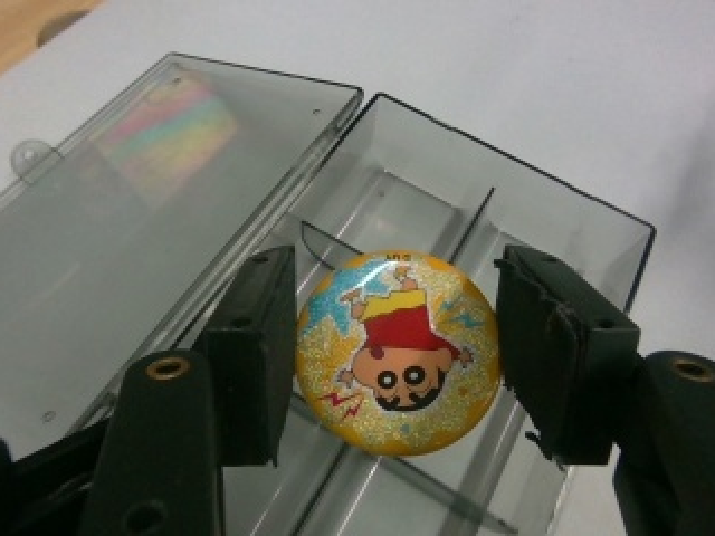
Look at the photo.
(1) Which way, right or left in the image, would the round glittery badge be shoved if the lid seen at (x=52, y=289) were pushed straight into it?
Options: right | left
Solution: right
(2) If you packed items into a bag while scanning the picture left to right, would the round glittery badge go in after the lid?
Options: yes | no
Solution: yes
